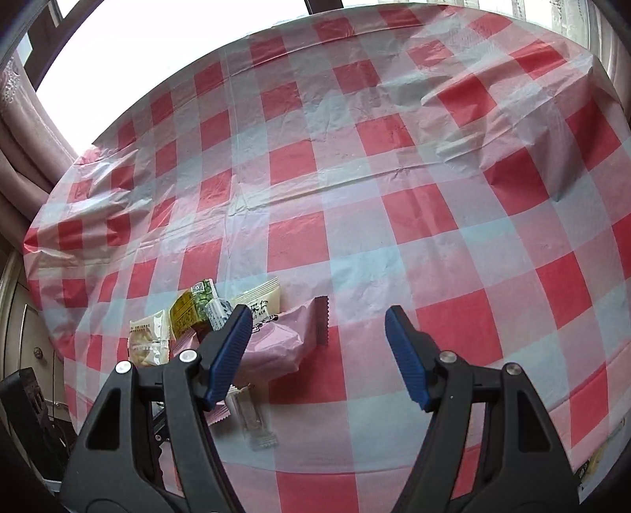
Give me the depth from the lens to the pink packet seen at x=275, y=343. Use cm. 14 centimetres
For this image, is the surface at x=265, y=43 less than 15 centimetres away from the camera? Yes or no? No
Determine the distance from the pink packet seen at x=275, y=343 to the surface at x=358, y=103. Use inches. 11 inches
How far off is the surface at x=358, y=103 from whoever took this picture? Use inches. 11 inches
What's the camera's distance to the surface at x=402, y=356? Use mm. 87 millimetres
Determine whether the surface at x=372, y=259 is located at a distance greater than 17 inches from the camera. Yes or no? No
